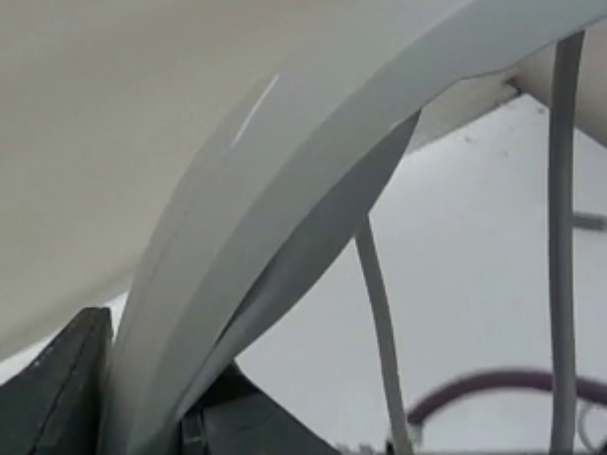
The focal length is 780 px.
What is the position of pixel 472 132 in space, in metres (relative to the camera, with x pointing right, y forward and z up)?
(0.195, 0.961, 0.111)

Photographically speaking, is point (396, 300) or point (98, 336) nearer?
point (98, 336)

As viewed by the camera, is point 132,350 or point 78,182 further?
point 78,182

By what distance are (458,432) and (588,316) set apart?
187 millimetres

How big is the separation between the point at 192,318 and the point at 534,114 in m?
0.951

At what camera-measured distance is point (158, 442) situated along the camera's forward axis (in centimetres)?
9.1

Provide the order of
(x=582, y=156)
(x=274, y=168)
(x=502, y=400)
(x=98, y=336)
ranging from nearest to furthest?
(x=274, y=168) < (x=98, y=336) < (x=502, y=400) < (x=582, y=156)

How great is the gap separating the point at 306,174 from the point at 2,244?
0.638 metres

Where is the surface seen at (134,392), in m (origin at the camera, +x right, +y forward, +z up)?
(-0.020, 0.091, -0.020)

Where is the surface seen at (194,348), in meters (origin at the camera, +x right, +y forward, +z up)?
(-0.013, 0.090, -0.014)

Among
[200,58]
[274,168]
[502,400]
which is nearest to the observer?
[274,168]

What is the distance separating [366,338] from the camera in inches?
30.17

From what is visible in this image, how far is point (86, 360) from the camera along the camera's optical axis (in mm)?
108

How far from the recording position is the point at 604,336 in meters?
0.778

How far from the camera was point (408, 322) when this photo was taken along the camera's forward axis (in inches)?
30.70

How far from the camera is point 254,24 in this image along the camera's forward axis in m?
0.693

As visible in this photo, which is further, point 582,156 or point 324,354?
point 582,156

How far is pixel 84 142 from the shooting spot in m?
0.650

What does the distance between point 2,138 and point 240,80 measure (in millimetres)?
232

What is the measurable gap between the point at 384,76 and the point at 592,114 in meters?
0.976

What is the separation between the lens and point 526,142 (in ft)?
3.119

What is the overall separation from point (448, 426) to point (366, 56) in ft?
2.184

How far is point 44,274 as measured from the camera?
72.3cm
